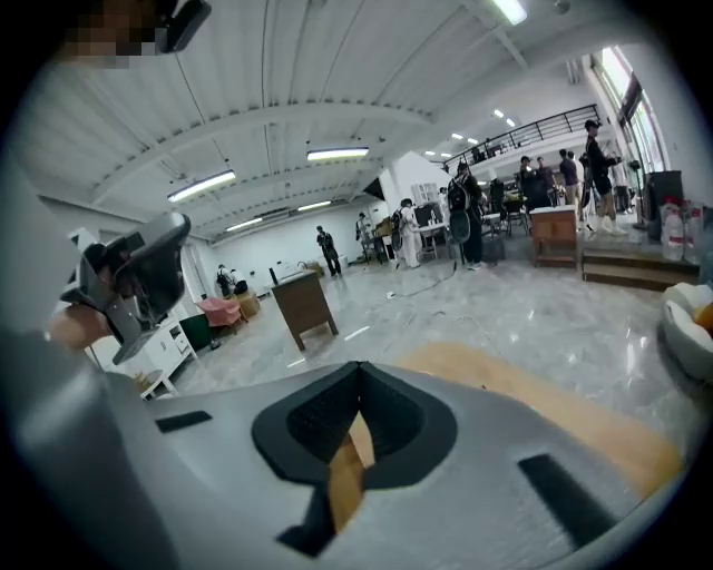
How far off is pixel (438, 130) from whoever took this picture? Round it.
Pixel (438, 130) appears at a camera distance of 2.4 metres.
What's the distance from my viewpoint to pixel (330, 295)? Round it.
The distance from the camera to pixel (330, 295) is 3.4 metres.
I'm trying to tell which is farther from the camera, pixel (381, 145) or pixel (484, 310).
Of the pair pixel (381, 145) and pixel (484, 310), the one farther out is pixel (381, 145).
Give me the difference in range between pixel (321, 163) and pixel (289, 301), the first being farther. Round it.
Along the optical axis, pixel (321, 163) is offset behind pixel (289, 301) by 1.7 metres.
